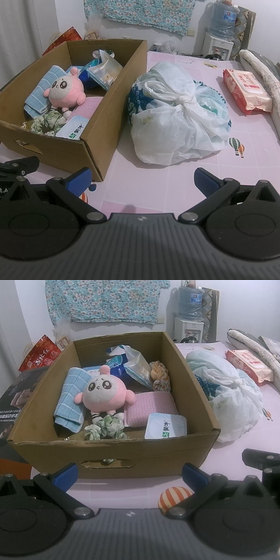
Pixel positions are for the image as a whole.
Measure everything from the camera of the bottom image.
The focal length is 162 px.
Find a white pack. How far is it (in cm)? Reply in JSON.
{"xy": [165, 425], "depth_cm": 24.7}
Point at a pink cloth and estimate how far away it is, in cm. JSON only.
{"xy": [150, 406], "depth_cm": 31.4}
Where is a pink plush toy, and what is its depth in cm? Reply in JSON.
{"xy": [103, 394], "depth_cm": 30.9}
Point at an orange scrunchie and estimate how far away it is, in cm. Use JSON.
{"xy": [160, 376], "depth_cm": 35.7}
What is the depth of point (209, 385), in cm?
26.3
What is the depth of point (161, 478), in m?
0.257
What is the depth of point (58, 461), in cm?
21.0
